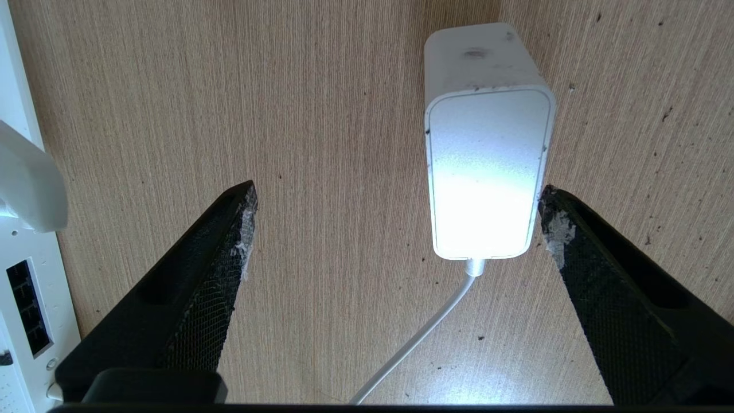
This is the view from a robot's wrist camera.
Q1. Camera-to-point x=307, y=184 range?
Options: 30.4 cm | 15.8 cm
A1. 15.8 cm

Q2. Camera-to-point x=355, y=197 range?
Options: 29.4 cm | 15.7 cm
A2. 15.7 cm

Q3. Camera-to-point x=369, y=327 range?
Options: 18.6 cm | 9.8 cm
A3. 18.6 cm

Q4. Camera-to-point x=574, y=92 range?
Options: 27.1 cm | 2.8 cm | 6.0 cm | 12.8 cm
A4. 12.8 cm

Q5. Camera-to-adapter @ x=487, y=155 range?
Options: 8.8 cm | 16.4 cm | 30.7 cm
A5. 8.8 cm

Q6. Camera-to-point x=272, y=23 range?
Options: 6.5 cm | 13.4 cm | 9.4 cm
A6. 13.4 cm

